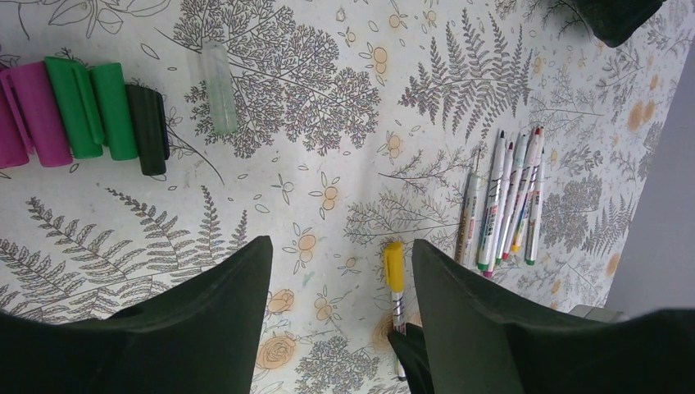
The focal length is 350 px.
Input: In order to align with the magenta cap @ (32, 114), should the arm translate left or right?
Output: left
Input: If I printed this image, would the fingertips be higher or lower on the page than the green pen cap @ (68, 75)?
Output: lower
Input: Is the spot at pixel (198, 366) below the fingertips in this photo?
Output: yes
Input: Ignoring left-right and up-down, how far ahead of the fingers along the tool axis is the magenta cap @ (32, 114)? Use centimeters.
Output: 3.4cm
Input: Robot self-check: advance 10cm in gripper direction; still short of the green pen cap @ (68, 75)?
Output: no
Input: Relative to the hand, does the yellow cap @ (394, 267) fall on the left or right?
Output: right
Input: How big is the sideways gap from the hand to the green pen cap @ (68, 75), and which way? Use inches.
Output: left 4.4in
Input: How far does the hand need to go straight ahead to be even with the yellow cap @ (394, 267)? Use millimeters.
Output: 59mm
